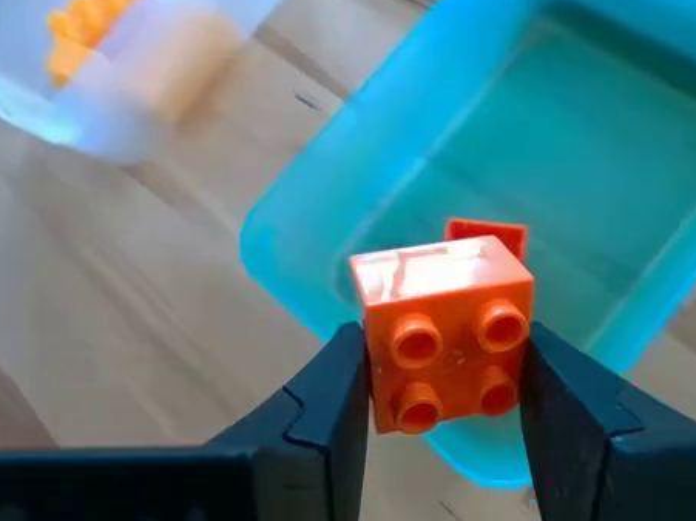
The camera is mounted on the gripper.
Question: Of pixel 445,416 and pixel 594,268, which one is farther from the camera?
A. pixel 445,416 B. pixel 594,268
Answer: B. pixel 594,268

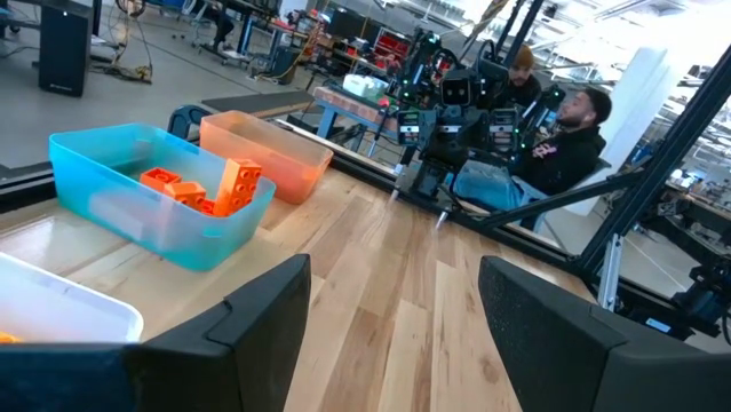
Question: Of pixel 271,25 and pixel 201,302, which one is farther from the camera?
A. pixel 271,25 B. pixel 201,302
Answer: A. pixel 271,25

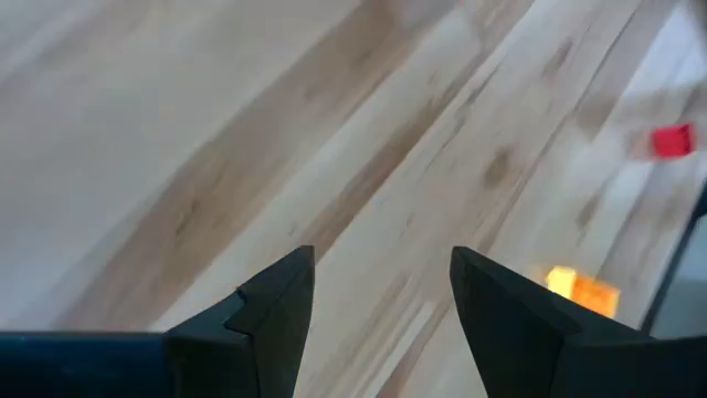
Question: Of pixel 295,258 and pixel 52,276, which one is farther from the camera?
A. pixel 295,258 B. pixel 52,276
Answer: B. pixel 52,276

